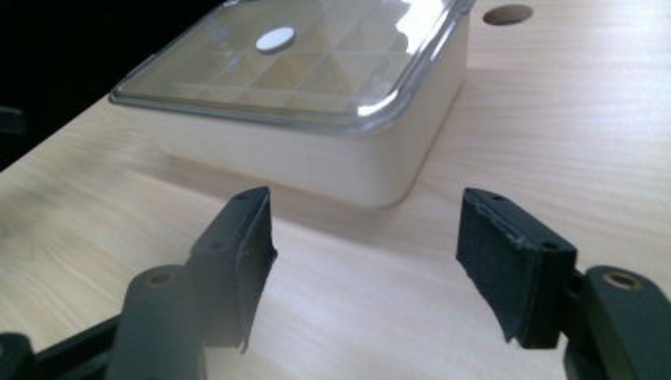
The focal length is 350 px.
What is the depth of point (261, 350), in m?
0.199
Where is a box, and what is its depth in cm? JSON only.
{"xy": [317, 159], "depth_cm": 22.3}
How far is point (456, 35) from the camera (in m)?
0.257
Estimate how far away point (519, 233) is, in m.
0.074
